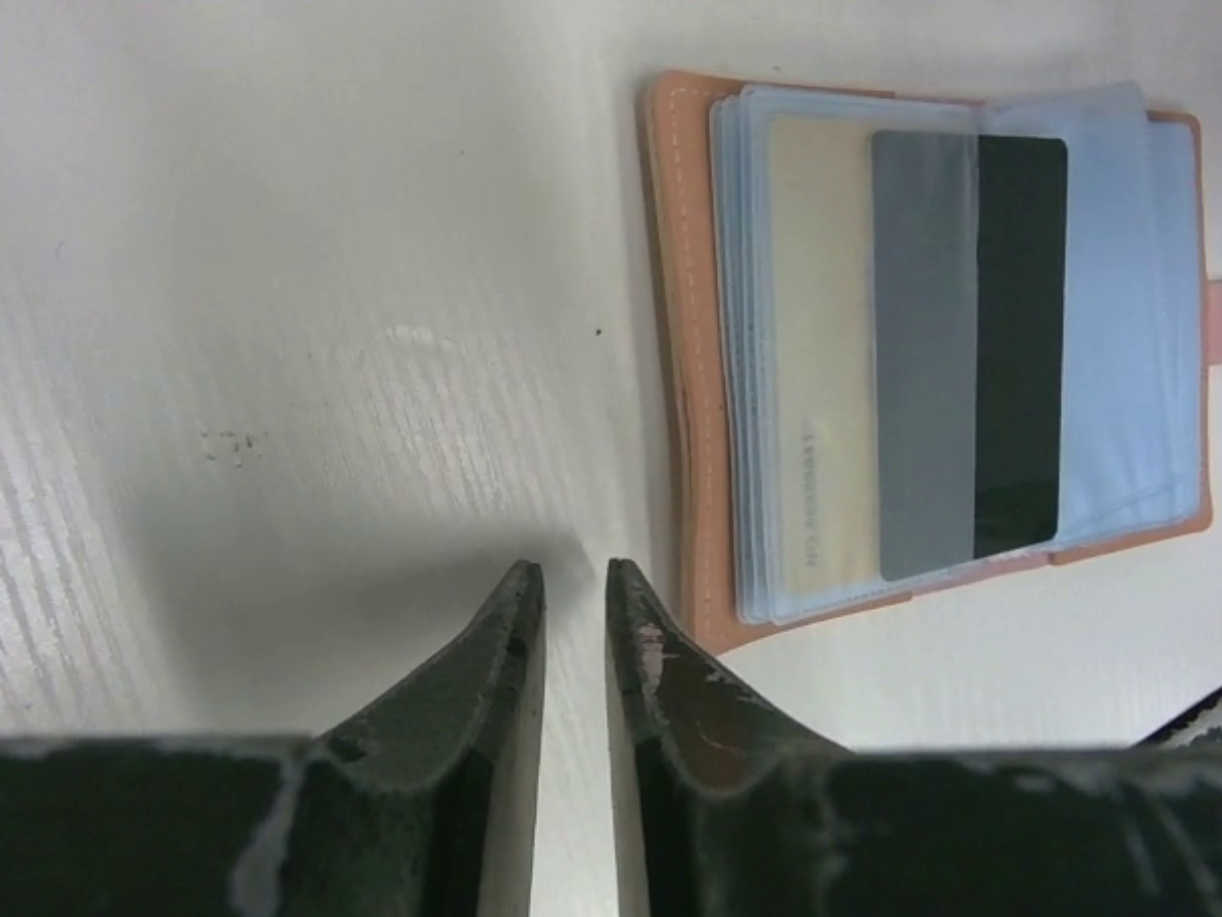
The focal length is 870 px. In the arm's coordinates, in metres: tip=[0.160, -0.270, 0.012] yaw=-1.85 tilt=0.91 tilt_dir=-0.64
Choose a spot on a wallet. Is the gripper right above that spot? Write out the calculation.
Wallet: pixel (993, 389)
Going straight down, the gripper lands at: (559, 575)
Gap right in the picture ≈ 0.091 m
Gap up in the picture ≈ 0.033 m
Picture right, in the arm's axes = (cos(yaw), sin(yaw)) = (cos(-1.85), sin(-1.85)) = (-0.276, -0.961)
Picture up, in the arm's axes = (-sin(yaw), cos(yaw)) = (0.961, -0.276)
Move = gap right · picture right + gap up · picture up = 0.091 · (-0.276, -0.961) + 0.033 · (0.961, -0.276) = (0.007, -0.097) m
New position = tip + move = (0.160, -0.270) + (0.007, -0.097) = (0.167, -0.367) m
Length of the move = √(0.007² + (-0.097)²) = 0.097 m
Lined up (within 0.02 m)? 0.097 ≥ 0.02, so no
